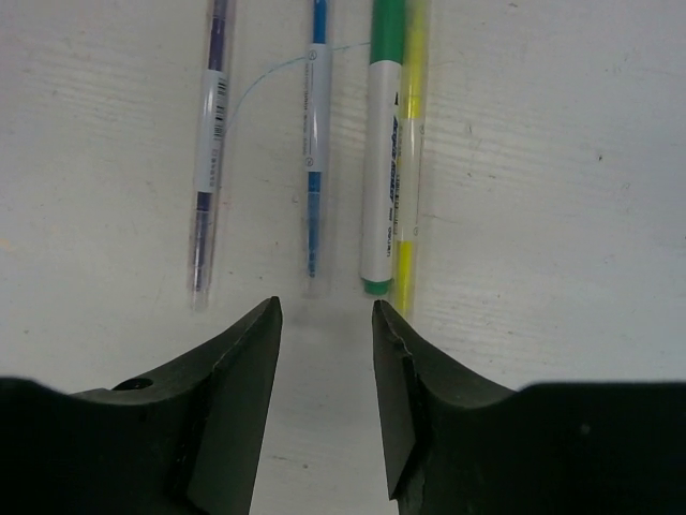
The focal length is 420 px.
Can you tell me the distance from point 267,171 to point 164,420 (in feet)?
0.457

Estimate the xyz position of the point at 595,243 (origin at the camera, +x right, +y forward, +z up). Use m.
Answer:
(0.106, 0.175, 0.009)

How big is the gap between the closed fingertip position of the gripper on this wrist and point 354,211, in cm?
4.9

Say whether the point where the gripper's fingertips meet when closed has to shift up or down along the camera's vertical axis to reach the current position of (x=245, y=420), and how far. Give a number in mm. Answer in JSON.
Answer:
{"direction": "down", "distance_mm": 20}

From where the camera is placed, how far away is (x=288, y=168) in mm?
178

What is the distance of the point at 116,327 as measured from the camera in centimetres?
20.0

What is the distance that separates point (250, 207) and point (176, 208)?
34 mm

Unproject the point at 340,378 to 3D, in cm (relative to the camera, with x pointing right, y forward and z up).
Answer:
(-0.1, 19.7, -5.4)

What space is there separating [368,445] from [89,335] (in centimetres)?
14.6

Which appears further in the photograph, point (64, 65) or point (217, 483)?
point (64, 65)

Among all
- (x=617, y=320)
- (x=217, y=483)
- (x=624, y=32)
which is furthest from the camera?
(x=617, y=320)

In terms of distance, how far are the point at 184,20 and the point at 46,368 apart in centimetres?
17.8

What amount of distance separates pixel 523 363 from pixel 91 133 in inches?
8.52

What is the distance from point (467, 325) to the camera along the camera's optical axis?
0.187 metres

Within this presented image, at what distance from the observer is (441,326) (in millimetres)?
188

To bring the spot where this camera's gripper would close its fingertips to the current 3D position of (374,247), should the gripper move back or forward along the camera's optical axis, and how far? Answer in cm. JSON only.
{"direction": "forward", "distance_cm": 2.6}

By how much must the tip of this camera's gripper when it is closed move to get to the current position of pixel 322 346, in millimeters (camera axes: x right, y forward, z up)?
(-3, 45, -21)

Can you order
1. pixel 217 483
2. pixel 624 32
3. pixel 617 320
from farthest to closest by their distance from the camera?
pixel 617 320 → pixel 624 32 → pixel 217 483

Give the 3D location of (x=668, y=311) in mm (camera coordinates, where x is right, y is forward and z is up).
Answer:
(140, 179, -21)

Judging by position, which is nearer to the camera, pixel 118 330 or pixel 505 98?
pixel 505 98

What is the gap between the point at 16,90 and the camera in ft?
0.589

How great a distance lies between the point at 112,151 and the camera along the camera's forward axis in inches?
7.17

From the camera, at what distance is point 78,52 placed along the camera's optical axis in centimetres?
17.4

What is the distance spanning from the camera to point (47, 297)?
0.655ft

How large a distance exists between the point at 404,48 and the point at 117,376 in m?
0.199

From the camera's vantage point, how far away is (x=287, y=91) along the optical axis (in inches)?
6.74
